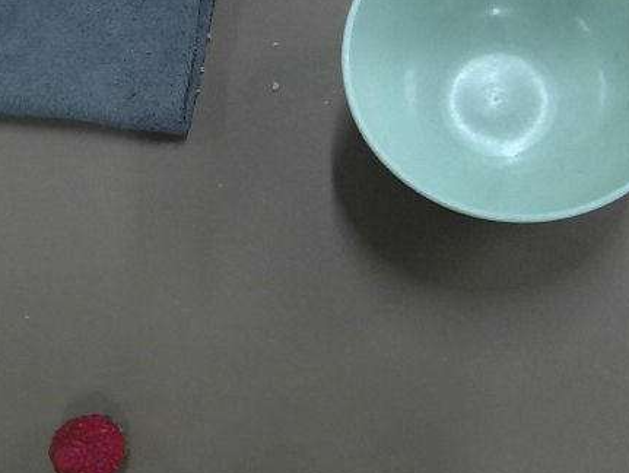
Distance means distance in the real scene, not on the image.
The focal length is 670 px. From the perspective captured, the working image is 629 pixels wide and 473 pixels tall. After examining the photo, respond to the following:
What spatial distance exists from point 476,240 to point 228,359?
12.6cm

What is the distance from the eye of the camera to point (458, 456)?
294 mm

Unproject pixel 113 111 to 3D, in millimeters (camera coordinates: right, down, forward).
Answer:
(-98, -61, 324)

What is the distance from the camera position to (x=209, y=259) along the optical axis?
0.321 metres

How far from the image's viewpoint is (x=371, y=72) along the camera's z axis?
0.919 ft

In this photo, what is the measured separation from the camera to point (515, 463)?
291mm

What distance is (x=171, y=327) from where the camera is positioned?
1.045 feet

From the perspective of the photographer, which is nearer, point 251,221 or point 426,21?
point 426,21

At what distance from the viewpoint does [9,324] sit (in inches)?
12.94

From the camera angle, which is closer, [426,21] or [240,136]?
[426,21]

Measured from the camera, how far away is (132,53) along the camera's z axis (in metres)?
0.330

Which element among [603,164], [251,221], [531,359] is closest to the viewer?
[603,164]

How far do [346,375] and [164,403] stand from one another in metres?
0.086

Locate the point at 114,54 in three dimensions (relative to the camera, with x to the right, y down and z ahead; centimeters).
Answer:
(-9.9, -9.0, 33.1)

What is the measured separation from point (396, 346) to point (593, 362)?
8.4cm

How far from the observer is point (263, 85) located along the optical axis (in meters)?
0.331

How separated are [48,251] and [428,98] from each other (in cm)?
19.8

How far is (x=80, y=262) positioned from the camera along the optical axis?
1.079ft

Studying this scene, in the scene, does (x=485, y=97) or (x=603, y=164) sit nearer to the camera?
(x=603, y=164)

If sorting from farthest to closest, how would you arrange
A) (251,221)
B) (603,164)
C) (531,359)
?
(251,221)
(531,359)
(603,164)

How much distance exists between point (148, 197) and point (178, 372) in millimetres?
86

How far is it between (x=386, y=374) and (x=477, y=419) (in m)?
0.043

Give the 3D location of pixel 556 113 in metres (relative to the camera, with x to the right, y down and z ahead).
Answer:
(0.108, -0.055, 0.303)
